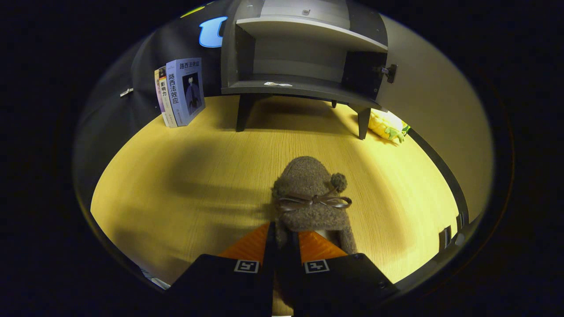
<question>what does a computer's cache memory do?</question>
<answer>It keeps frequently used data close to the processor so it can be accessed faster.</answer>
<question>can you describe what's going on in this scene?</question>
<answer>A fisheye view shows a gripper with orange-tipped fingers over a fuzzy grey-brown item with a bow on a light wood-grain surface. Behind it is a small open grey cabinet on dark legs, with books standing to the left and a yellow and green item to the right.</answer>
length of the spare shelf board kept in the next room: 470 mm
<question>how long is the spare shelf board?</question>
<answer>The spare shelf board is 470 mm long.</answer>
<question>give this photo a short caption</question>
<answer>A gripper reaches toward a fuzzy grey-brown plush item on a light wood surface, with a small grey cabinet behind it.</answer>
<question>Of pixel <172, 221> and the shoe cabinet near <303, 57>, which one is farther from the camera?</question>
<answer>The shoe cabinet near <303, 57></answer>
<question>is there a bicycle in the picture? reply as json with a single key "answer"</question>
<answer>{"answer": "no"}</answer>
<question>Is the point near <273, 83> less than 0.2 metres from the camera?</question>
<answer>No</answer>
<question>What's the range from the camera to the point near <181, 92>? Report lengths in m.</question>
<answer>Around 0.288 metres</answer>
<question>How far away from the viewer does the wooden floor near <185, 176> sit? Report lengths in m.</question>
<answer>Around 0.220 metres</answer>
